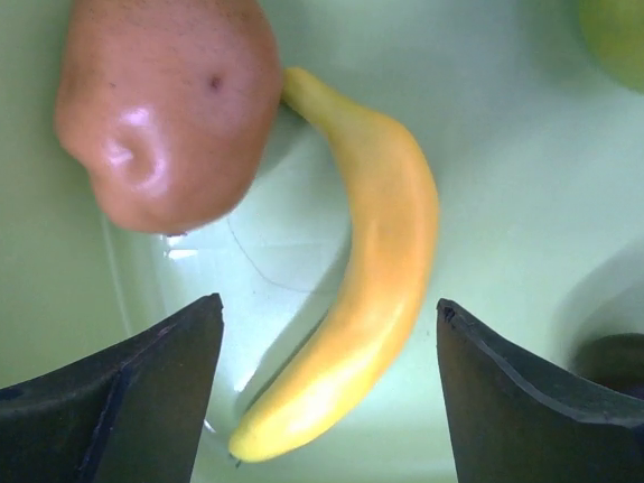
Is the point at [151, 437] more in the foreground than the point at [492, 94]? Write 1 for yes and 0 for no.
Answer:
1
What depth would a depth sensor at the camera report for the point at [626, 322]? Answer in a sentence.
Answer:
The estimated depth of the point at [626, 322] from the camera is 21.0 centimeters.
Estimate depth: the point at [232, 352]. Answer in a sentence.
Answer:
The range from the camera to the point at [232, 352] is 21.6 centimeters.
